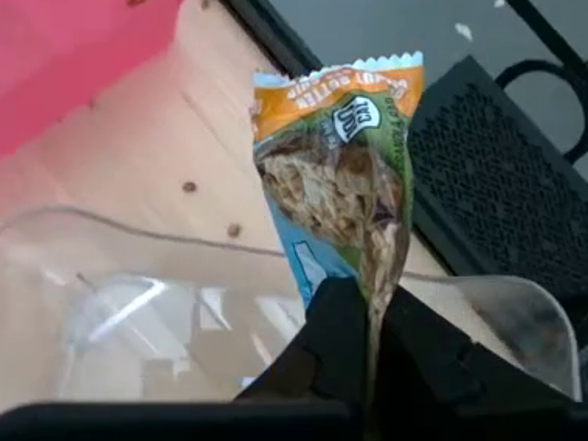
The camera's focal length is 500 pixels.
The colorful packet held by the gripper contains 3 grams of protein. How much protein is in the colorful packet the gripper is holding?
3 grams
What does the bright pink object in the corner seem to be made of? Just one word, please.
Plastic
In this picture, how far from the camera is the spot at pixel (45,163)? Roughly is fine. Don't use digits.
thirty-one centimetres
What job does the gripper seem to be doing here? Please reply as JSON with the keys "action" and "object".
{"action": "picking up or moving", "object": "packaged snack"}
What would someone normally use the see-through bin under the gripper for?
It is normally used for holding or storing things.
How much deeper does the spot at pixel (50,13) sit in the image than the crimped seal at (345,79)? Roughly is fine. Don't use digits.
twenty-two centimetres
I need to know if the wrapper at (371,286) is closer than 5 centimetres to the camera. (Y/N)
N
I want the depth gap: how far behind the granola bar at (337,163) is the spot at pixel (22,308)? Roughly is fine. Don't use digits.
eighteen centimetres
